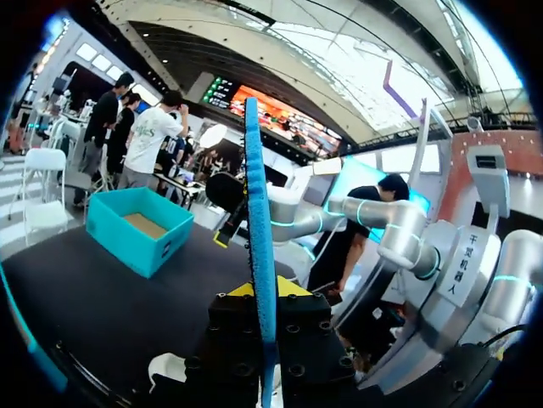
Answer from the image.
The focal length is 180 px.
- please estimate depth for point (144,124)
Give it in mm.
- About 1219 mm from the camera.
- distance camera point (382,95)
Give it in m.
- The camera is 3.45 m from point (382,95).
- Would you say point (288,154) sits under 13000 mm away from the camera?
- Yes
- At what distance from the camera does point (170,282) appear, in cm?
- Maybe 46 cm.
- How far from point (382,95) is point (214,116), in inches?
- Estimated: 230 in.
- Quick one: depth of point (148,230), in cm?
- Roughly 64 cm.
